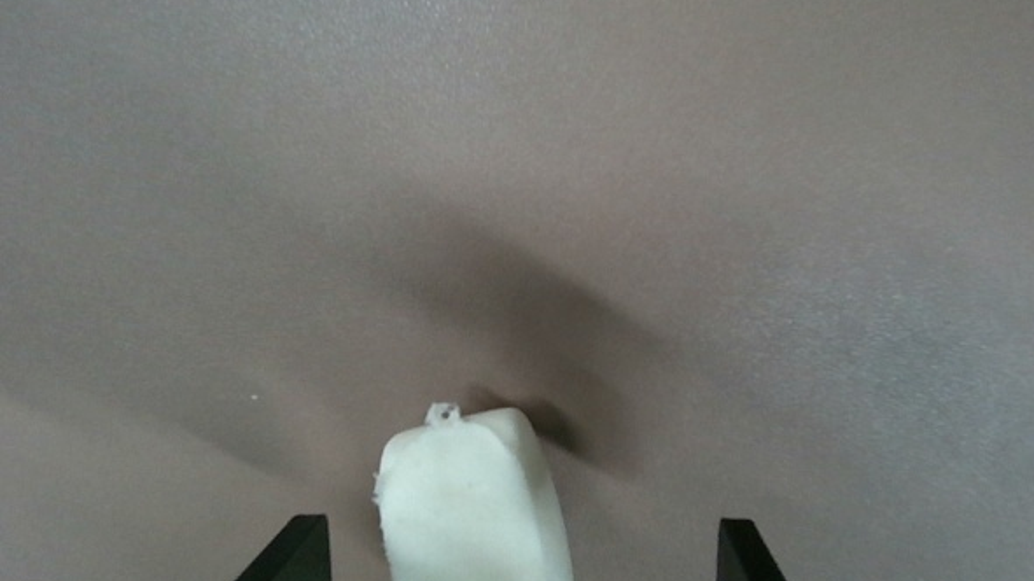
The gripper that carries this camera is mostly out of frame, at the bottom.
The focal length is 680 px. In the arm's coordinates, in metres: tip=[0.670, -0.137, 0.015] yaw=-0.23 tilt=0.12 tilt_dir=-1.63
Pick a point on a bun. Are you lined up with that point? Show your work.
Bun: at (482, 555)
Spot straight below the gripper: (522, 559)
Gap right in the picture ≈ -0.007 m
Gap up in the picture ≈ 0.013 m
Picture right, in the arm's axes = (cos(yaw), sin(yaw)) = (cos(-0.23), sin(-0.23)) = (0.974, -0.228)
Picture up, in the arm's axes = (-sin(yaw), cos(yaw)) = (0.228, 0.974)
Move = gap right · picture right + gap up · picture up = -0.007 · (0.974, -0.228) + 0.013 · (0.228, 0.974) = (-0.004, 0.014) m
Target = tip + move = (0.670, -0.137) + (-0.004, 0.014) = (0.666, -0.123) m
Distance to move = √((-0.004)² + 0.014²) = 0.015 m
Lined up (within 0.02 m)? 0.015 < 0.02, so yes
